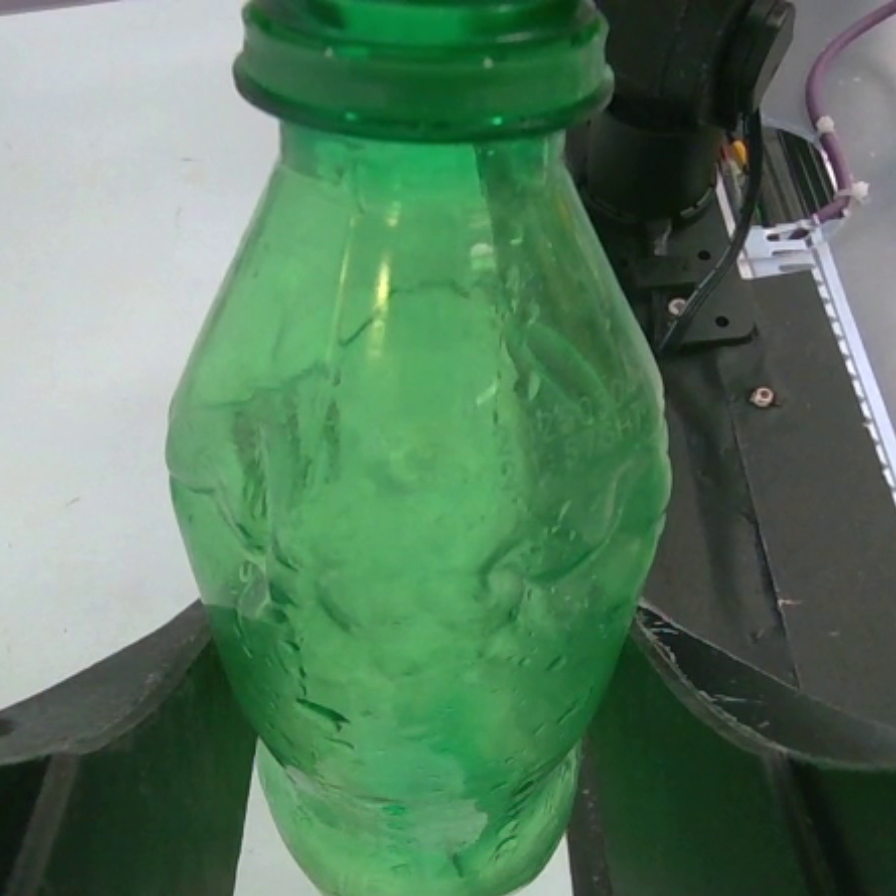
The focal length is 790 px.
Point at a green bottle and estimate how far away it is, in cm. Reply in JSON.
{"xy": [421, 474], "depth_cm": 7.6}
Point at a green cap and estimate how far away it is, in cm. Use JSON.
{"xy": [369, 69], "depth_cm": 6.3}
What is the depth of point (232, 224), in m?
0.43
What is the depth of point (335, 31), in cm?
6.3
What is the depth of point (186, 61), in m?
0.50
